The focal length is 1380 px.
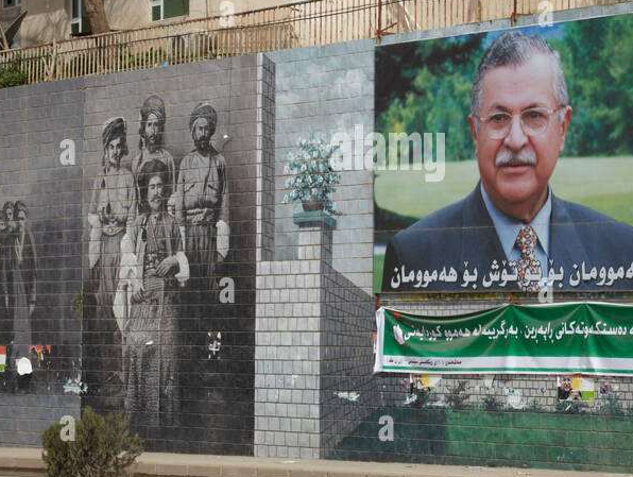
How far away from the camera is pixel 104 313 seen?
25.1 meters

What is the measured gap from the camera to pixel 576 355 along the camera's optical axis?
19.1m

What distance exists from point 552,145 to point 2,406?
12.6 meters

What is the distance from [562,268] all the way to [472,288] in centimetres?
155

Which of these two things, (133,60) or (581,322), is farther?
(133,60)

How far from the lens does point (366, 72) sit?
71.7 ft

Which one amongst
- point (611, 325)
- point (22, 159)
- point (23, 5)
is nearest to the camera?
point (611, 325)

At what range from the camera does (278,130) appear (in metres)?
22.9

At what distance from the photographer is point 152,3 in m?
31.1

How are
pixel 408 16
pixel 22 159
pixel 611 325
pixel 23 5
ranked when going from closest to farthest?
pixel 611 325 → pixel 408 16 → pixel 22 159 → pixel 23 5

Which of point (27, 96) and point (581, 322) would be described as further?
point (27, 96)

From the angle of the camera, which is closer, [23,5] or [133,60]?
[133,60]

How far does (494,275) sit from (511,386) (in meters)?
1.64

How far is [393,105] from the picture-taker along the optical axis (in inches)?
846

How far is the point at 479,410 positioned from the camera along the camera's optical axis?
20.0 m

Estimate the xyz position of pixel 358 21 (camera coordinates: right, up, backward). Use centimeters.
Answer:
(70, 362, -2289)

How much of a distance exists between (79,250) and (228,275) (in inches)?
151

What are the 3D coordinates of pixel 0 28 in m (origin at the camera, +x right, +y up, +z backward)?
(-7.93, 5.29, -34.93)

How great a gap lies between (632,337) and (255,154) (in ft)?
24.3

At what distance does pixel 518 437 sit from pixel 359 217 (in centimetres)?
440

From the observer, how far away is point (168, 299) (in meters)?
24.0

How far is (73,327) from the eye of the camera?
83.7 feet

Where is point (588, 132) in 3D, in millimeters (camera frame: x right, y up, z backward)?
(3840, 1496, -19201)
